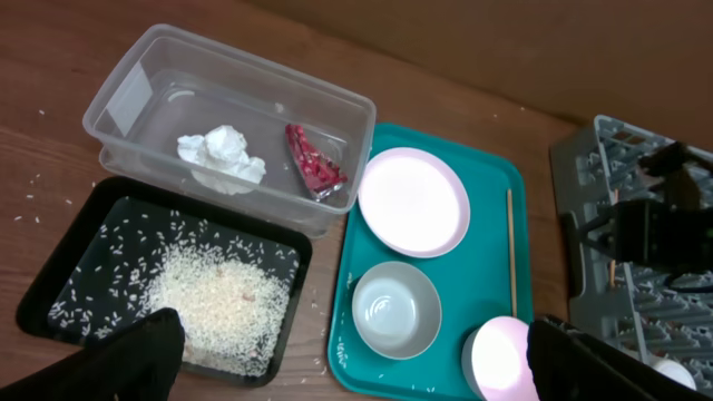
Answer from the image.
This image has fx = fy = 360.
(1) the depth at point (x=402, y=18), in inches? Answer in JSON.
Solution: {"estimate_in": 24.9}
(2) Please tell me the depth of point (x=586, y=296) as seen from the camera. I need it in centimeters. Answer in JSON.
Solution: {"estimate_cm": 56.1}
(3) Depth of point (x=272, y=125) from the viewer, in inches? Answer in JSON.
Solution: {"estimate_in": 22.1}
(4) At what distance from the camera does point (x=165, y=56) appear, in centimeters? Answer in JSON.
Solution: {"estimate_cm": 49.3}
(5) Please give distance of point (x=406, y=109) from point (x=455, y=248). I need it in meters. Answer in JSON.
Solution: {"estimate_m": 0.267}
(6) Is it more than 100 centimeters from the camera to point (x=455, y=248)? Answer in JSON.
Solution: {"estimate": false}
